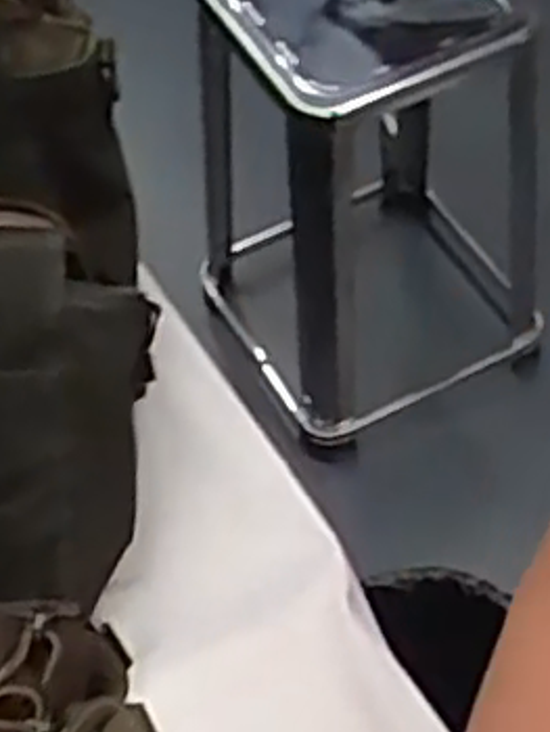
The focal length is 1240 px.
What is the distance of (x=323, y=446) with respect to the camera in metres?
1.58

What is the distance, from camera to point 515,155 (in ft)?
4.92

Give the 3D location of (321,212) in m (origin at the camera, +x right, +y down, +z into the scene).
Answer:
(0.054, -0.175, 1.459)

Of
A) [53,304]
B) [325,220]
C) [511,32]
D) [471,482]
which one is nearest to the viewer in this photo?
[53,304]

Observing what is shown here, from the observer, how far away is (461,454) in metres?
1.63

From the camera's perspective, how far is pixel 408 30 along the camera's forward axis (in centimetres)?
128.6

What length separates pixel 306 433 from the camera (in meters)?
1.57

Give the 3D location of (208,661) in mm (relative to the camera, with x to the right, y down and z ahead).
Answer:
(-32, 141, 582)

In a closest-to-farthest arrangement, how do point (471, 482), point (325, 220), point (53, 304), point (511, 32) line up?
point (53, 304), point (511, 32), point (325, 220), point (471, 482)

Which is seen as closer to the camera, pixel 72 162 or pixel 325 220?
pixel 72 162

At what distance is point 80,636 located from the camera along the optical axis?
46.6 cm

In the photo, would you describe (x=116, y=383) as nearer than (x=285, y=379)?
Yes

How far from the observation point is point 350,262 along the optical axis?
1514 mm

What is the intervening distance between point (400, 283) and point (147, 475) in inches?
38.45

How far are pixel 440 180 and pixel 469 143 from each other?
0.218 ft

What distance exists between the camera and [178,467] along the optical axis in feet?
2.14

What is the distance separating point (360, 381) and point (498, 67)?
464mm

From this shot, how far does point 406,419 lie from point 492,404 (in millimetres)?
121

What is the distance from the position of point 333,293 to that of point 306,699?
100.6 cm

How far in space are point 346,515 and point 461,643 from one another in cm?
53.0

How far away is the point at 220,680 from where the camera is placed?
57.6 centimetres

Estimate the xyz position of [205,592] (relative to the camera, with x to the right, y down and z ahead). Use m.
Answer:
(-0.034, 0.112, 0.606)
